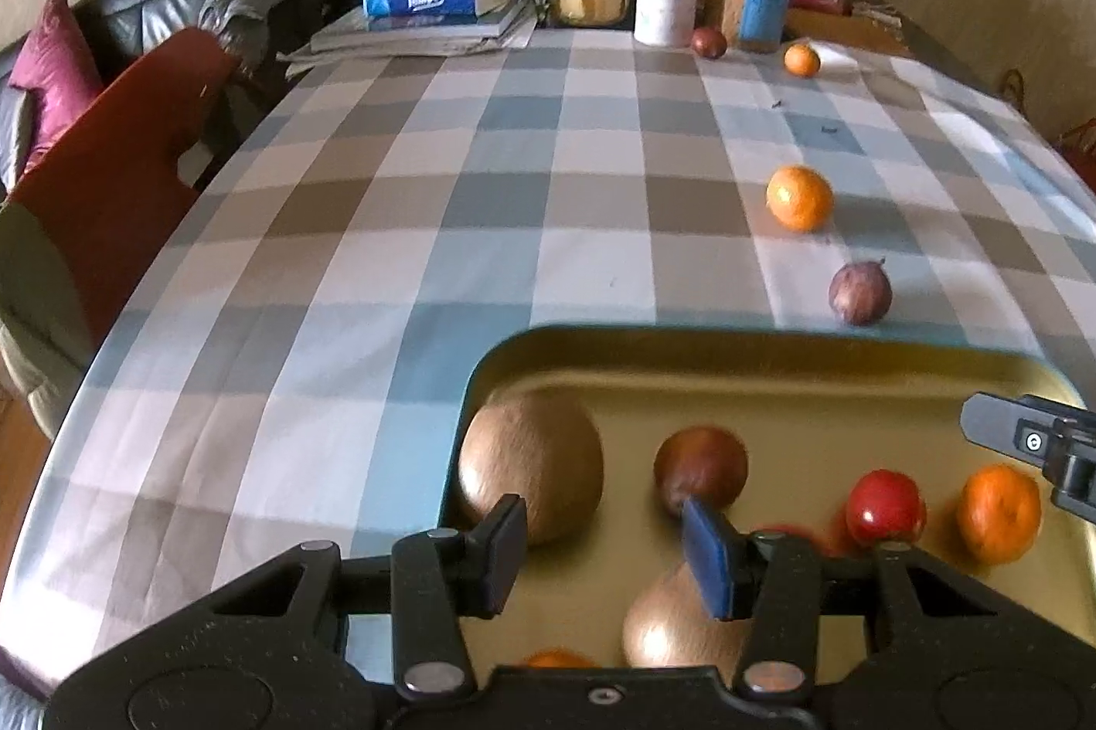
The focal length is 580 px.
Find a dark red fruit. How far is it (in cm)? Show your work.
Position in the image: (699, 469)
Edge pixels: (653, 476), (748, 462)
Apparent span = √((748 − 653)² + (476 − 462)²) = 96 px
Physical span ≈ 3.7 cm
Distance from the camera = focal length × physical span ÷ apparent span = 580 × 3.7 ÷ 96 = 22.4 cm
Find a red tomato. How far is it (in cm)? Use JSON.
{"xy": [885, 507], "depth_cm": 20.2}
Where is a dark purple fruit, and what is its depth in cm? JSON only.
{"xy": [859, 293], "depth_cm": 28.0}
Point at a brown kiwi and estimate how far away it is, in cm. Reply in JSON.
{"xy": [529, 469], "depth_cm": 19.2}
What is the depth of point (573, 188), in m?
0.367
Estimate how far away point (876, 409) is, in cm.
26.3
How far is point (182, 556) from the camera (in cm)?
19.8
